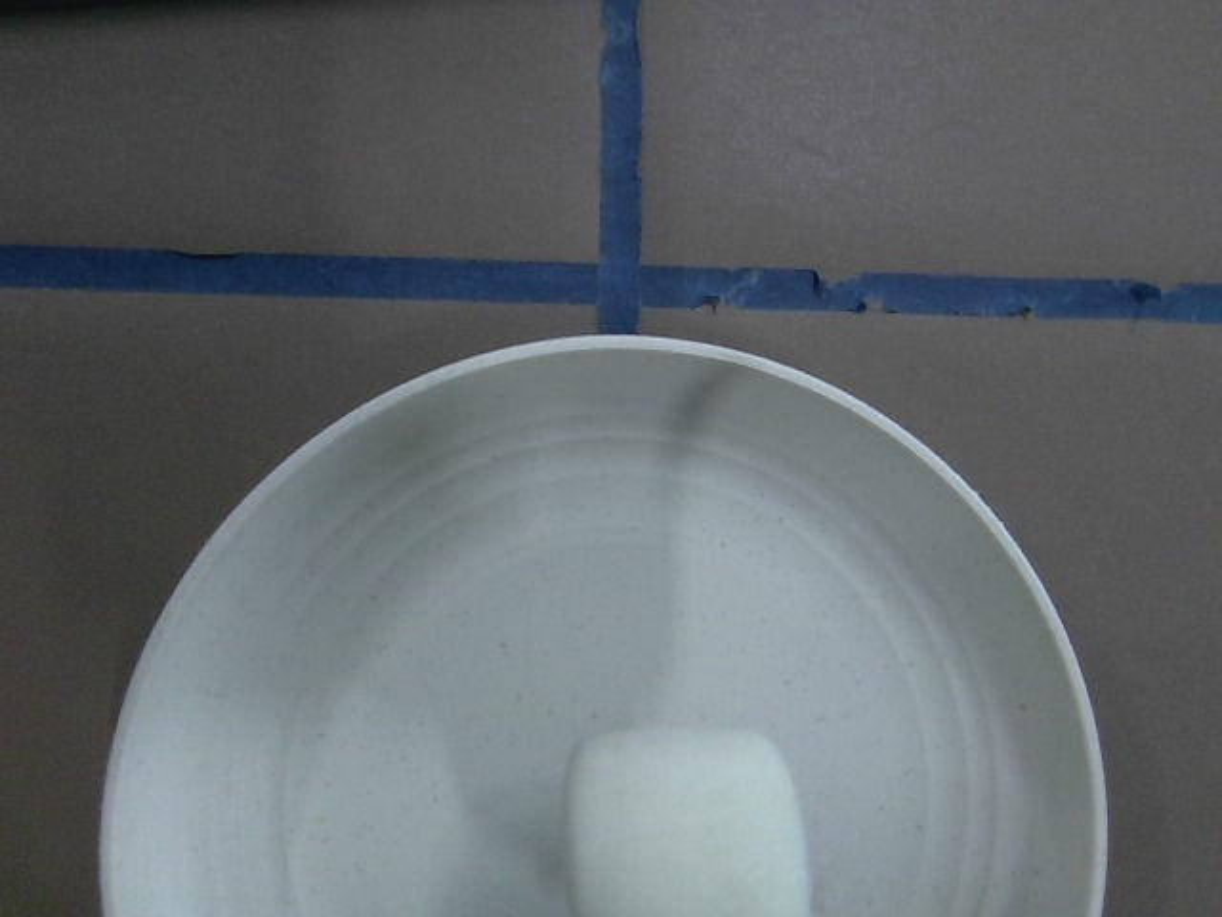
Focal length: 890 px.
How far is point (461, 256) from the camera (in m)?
0.210
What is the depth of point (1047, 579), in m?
0.214
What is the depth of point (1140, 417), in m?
0.217
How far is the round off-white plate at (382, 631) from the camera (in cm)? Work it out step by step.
True span ≈ 19.0 cm
Edges: (155, 626), (1062, 626)
Span in pixels = 1062 − 155 = 907 px
Depth = focal length × true span / span in pixels = 890 × 19.0 / 907 = 18.6 cm
